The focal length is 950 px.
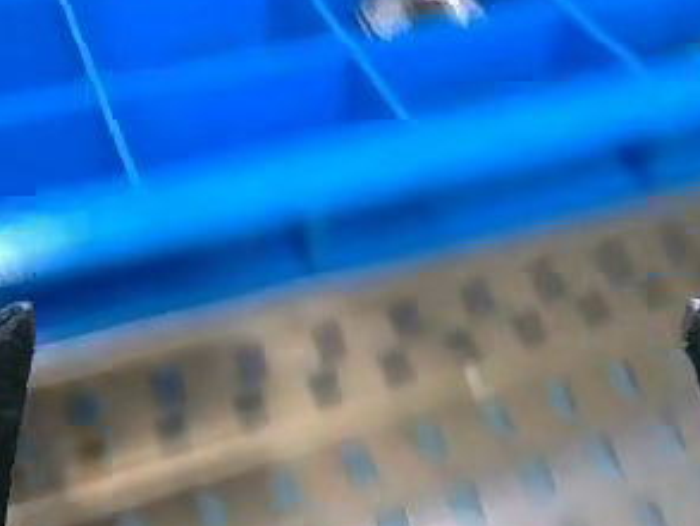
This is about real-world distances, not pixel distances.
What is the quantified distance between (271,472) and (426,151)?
0.211 feet

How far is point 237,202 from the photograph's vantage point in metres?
0.139

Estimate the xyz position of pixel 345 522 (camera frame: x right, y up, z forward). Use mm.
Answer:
(-1, -46, 168)

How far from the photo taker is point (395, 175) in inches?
5.85

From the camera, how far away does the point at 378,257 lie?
171mm

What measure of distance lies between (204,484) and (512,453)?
0.191ft

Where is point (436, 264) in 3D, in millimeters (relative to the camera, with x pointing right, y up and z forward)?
(16, 0, 181)

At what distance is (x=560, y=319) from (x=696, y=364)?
0.295ft

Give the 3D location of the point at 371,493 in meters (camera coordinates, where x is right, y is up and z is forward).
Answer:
(0.003, -0.041, 0.172)

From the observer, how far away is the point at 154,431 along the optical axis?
16.8 cm

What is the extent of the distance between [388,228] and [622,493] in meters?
0.066

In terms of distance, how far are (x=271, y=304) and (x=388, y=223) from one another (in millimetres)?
27

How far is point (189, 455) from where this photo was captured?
6.63 inches

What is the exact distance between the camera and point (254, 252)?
0.510ft

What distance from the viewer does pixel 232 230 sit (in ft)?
0.461

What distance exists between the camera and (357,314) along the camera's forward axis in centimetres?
18.2

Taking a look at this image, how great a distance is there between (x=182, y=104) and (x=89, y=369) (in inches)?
2.38

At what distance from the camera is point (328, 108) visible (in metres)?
0.213

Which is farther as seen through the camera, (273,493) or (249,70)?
(249,70)
